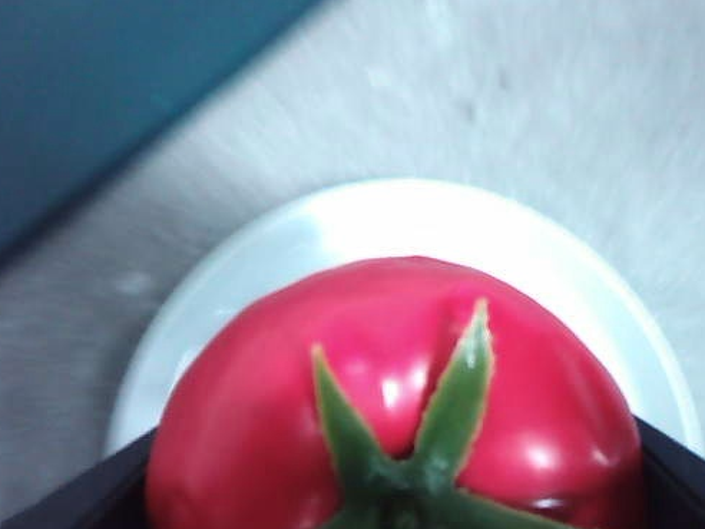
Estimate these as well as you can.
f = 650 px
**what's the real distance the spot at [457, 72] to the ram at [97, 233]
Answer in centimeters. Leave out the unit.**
No ram in view.

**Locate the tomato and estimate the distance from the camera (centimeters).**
[397, 442], 8.9cm

